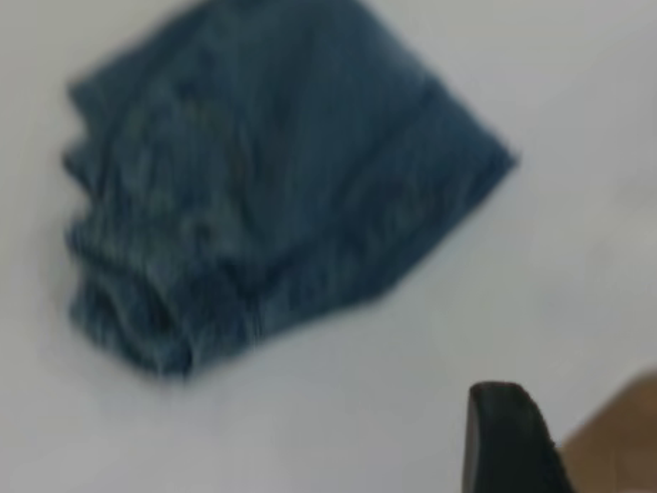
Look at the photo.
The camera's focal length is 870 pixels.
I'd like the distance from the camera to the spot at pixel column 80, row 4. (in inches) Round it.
25 inches
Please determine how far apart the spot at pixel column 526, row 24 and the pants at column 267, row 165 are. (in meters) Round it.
0.25 meters
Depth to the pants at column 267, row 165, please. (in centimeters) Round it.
55 centimeters
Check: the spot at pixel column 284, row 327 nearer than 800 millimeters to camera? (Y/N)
Y
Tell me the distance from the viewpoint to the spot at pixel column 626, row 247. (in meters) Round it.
0.62 meters
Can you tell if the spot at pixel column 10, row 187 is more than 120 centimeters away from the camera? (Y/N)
N
